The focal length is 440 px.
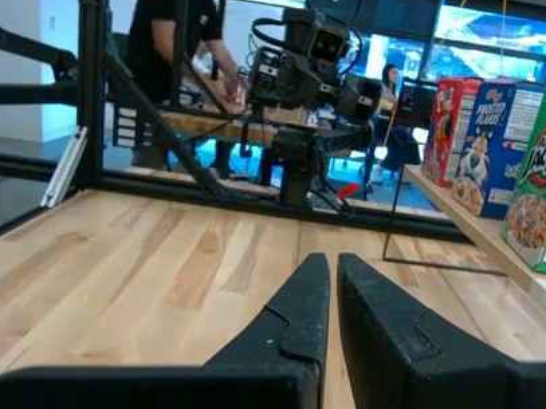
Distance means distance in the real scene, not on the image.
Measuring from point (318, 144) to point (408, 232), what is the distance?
23.0cm

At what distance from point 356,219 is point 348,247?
0.105 metres

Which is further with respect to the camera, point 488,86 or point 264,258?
point 264,258

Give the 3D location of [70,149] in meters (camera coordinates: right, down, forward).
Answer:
(-0.330, -0.090, 0.732)

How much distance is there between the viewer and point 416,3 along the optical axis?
417.4 cm

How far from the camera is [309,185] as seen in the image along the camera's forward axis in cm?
77.0

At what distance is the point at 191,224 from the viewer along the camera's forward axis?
68.2cm

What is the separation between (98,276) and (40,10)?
386.5cm

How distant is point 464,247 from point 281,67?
1.472ft

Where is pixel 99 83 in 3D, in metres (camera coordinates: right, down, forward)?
(-0.288, -0.202, 0.744)

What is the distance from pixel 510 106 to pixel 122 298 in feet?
1.354

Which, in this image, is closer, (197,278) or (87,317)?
(87,317)

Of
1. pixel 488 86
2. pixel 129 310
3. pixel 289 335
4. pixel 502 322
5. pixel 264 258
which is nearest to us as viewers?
pixel 289 335

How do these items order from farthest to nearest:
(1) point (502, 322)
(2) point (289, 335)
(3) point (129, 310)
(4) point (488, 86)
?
1. (1) point (502, 322)
2. (3) point (129, 310)
3. (4) point (488, 86)
4. (2) point (289, 335)

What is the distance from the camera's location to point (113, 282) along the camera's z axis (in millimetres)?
490

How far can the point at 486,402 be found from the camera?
1.48 inches

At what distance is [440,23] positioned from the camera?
4.240 m

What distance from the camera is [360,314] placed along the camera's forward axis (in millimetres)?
80

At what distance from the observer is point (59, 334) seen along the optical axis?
394 mm

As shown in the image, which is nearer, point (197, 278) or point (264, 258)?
point (197, 278)

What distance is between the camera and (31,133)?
13.392ft

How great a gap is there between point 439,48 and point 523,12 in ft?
2.924

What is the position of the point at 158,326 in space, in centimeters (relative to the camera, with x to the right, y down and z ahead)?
(-10.7, 11.6, 42.1)
